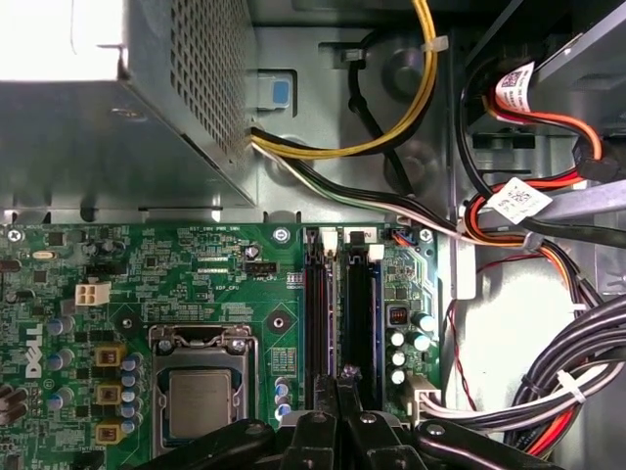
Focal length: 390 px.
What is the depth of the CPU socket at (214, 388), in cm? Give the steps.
Actual size: about 5.1 cm
Opposite edges: (151, 391), (258, 387)
Size in the image = sqrt((258 - 151)^2 + (391 - 387)^2) = 107 px
Distance = focal length * actual size / size in the image = 390 * 5.1 / 107 = 18.6 cm
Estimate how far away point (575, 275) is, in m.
0.16
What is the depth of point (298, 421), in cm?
10.5
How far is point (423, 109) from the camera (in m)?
0.15
